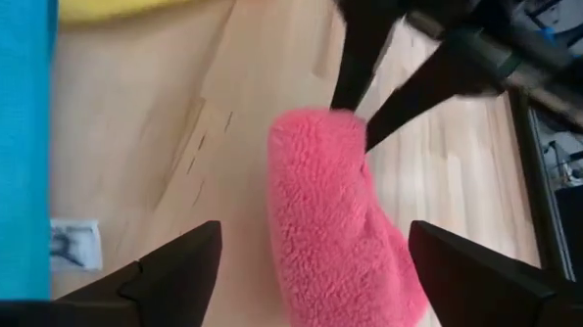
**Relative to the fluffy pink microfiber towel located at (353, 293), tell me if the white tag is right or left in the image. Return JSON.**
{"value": "left"}

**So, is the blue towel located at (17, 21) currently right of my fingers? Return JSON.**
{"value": false}

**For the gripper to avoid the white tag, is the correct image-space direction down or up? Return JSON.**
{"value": "up"}

